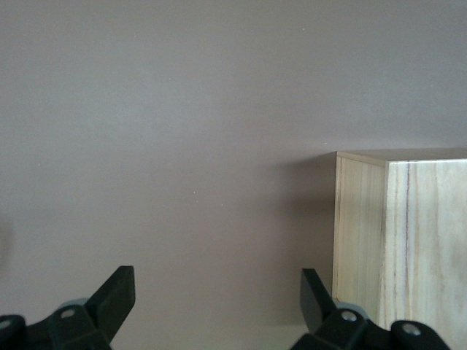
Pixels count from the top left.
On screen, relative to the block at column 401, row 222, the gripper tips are lower.
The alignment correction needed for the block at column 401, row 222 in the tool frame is 0.251 metres right and 0.024 metres down.
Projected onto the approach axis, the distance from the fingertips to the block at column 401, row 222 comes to 0.243 metres.
